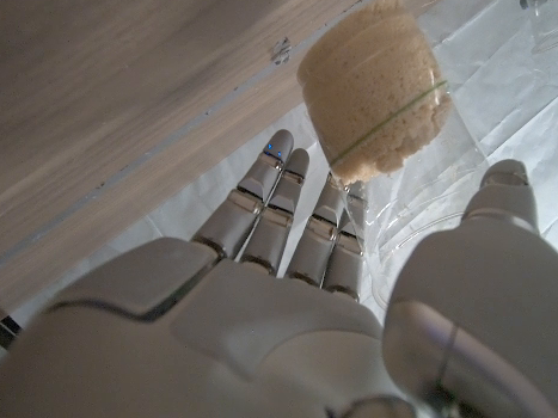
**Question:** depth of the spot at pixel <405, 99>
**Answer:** 9.6 centimetres

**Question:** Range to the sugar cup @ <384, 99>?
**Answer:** 9.8 centimetres

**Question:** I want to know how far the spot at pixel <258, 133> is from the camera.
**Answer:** 51.1 centimetres

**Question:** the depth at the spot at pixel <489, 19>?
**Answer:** 52.3 centimetres

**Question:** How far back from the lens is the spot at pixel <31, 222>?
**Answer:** 23.4 centimetres

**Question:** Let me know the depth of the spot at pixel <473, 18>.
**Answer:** 52.3 centimetres

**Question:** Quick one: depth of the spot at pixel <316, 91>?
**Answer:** 11.3 centimetres

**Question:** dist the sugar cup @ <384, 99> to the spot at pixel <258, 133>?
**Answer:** 42.9 centimetres

